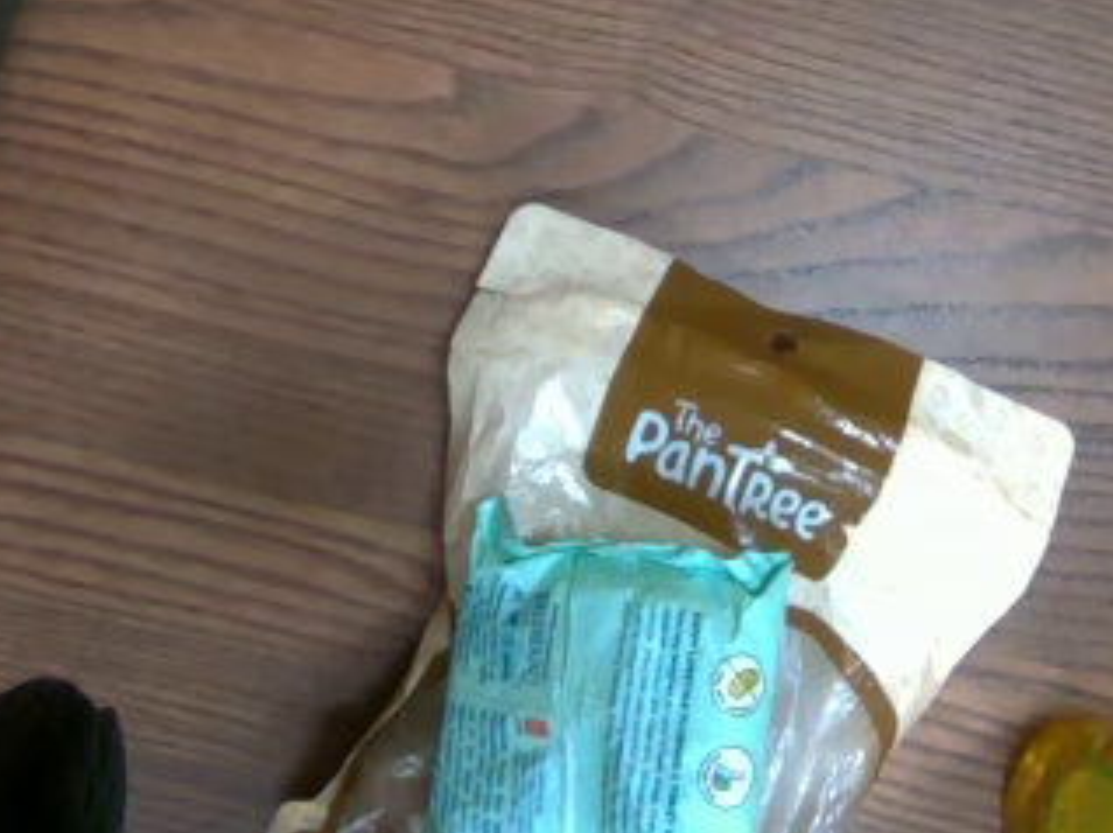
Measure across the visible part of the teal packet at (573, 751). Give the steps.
Real size: about 7.0 cm
Edges: (444, 734), (763, 777)
Size in pixels = sqrt((763 - 444)^2 + (777 - 734)^2) = 322 px
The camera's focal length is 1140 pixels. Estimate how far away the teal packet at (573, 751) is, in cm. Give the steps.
Distance from the camera = focal length * real size / size in pixels = 1140 * 7.0 / 322 = 24.8 cm
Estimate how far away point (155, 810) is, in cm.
29.1
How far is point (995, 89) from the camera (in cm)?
31.7
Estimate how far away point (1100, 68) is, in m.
0.319
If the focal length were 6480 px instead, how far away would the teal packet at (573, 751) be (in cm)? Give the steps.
Distance from the camera = focal length * real size / size in pixels = 6480 * 7.0 / 322 = 140.9 cm
